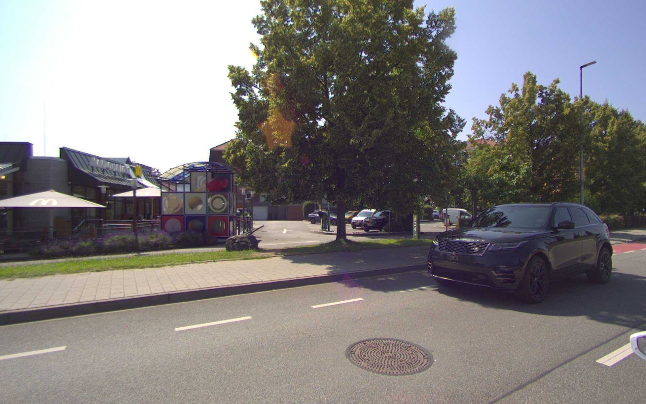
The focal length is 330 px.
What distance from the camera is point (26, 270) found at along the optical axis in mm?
6776

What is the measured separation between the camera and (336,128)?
10.3m

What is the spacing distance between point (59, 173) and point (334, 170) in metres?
17.7

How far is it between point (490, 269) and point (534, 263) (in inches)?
26.2

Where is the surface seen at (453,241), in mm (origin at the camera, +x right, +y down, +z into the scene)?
(2390, 661, 6201)

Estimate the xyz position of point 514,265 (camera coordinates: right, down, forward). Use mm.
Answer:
(3121, 973, 5469)

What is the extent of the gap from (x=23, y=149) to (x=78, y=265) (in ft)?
56.5

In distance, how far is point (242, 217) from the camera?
2284cm

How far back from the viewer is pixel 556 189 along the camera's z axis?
2243cm

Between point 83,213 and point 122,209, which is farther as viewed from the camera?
point 122,209

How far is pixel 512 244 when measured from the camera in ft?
18.0

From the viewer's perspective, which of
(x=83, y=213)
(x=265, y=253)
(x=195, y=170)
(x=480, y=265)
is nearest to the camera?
(x=480, y=265)

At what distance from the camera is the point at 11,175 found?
1822 centimetres

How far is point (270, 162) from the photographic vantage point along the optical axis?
12141 millimetres

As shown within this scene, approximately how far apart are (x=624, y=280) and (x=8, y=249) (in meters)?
20.2

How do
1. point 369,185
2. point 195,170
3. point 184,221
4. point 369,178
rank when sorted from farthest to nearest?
point 195,170 > point 184,221 > point 369,178 > point 369,185

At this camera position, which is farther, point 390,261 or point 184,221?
point 184,221

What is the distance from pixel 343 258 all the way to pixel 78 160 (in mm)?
21251

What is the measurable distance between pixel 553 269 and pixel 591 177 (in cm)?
2882

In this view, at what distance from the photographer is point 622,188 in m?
27.8

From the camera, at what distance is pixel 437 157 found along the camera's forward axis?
12797mm

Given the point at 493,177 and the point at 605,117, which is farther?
the point at 605,117

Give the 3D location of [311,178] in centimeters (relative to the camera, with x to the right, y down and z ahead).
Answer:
(-51, -95, 1239)
